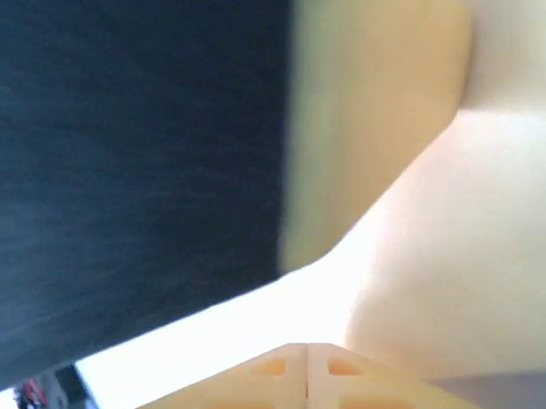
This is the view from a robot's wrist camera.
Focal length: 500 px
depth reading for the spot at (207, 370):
16.2 centimetres.
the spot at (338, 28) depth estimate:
4.3 centimetres.
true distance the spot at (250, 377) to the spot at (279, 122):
4.8 centimetres.
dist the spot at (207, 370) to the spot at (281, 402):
9.8 centimetres.
